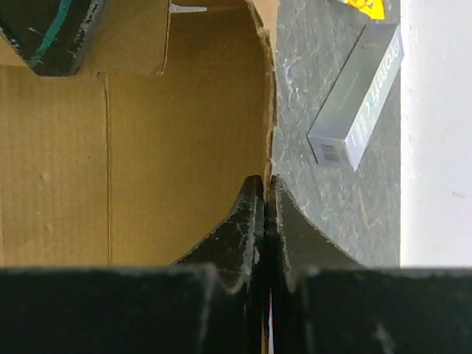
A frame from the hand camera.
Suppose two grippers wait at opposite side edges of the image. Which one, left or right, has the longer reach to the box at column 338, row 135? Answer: Left.
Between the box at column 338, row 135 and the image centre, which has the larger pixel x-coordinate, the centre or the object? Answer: The object.
